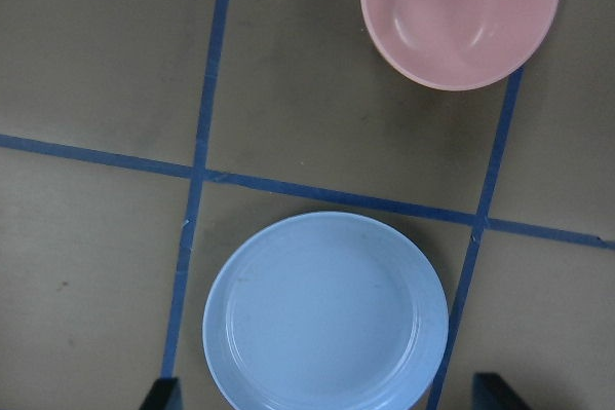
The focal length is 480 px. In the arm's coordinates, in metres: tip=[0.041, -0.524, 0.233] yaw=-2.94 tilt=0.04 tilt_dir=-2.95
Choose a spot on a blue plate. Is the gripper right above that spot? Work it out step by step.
Blue plate: at (324, 326)
Where the gripper would land: (291, 252)
Gap right in the image ≈ 0.028 m
Gap up in the image ≈ -0.067 m
Image right, in the arm's axes = (cos(yaw), sin(yaw)) = (cos(-2.94), sin(-2.94)) = (-0.980, -0.200)
Image up, in the arm's axes = (-sin(yaw), cos(yaw)) = (0.200, -0.980)
Move = gap right × image right + gap up × image up = 0.028 × (-0.980, -0.200) + (-0.067) × (0.200, -0.980) = (-0.041, 0.060) m
Target = tip + move = (0.041, -0.524) + (-0.041, 0.060) = (0.000, -0.464) m
Distance to move = √((-0.041)² + 0.060²) = 0.073 m
Lined up (within 0.02 m)? 0.073 ≥ 0.02, so no
